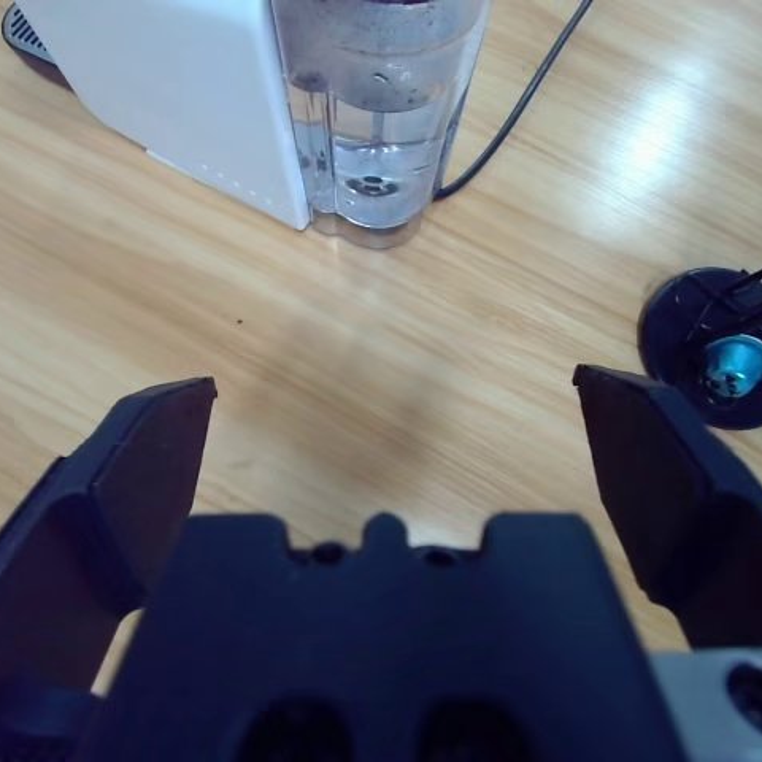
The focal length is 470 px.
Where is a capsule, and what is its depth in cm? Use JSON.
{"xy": [734, 362], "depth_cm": 27.1}
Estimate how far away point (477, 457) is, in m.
0.29
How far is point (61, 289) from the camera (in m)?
0.30
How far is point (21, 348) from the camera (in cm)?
29.2
